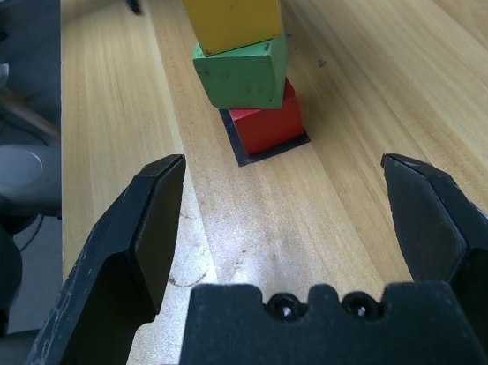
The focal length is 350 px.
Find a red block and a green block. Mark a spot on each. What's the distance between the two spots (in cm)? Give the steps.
Red block: pixel (263, 129), depth: about 21.1 cm
Green block: pixel (244, 78), depth: about 18.0 cm
Gap in the image plane: about 2.7 cm
Depth gap = 21.1 - 18.0 = 3.1 cm
Straight-line distance = sqrt(gap in the image plane^2 + depth gap^2) = sqrt(2.7^2 + 3.1^2) = 4.1 cm
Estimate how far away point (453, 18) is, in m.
0.26
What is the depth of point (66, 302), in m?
0.07
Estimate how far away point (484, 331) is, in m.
0.07
